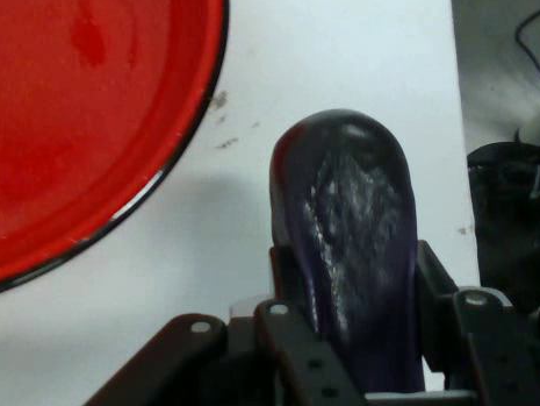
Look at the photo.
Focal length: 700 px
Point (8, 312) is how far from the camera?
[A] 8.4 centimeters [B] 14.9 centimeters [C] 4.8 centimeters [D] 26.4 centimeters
[D] 26.4 centimeters
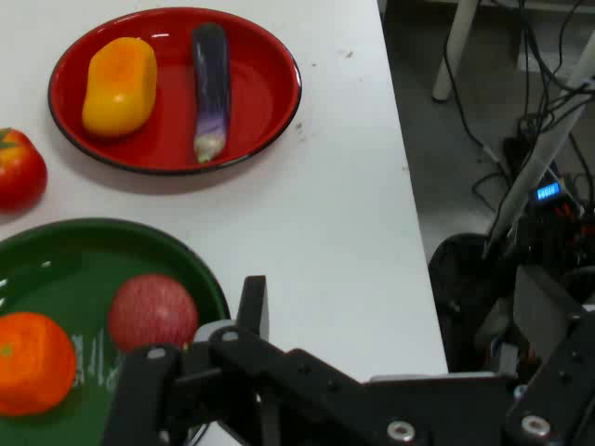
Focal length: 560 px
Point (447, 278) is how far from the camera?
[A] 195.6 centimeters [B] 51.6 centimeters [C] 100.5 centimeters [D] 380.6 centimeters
[C] 100.5 centimeters
